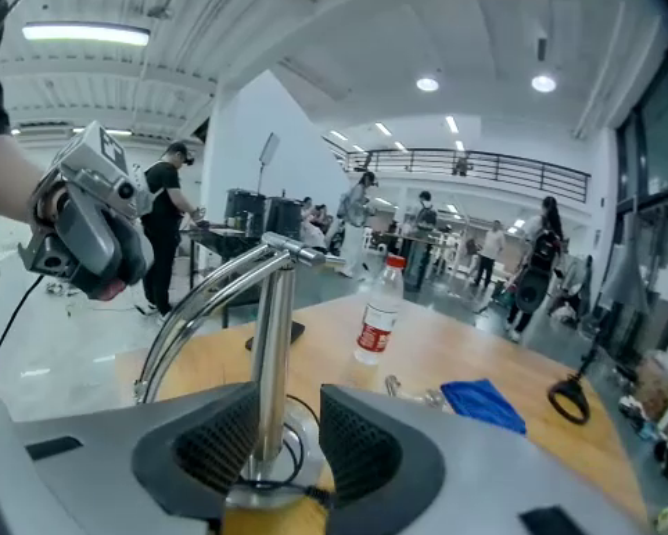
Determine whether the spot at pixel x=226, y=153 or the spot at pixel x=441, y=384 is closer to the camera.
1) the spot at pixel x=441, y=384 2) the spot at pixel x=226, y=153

1)

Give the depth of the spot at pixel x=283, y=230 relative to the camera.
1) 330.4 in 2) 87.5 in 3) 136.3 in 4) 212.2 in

3)

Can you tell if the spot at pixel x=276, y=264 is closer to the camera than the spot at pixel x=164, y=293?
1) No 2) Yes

2)

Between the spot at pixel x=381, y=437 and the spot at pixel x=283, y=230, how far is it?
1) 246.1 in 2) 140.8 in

2)

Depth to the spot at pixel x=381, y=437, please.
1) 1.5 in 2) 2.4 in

2)

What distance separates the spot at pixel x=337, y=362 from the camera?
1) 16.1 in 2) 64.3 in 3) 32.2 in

1)

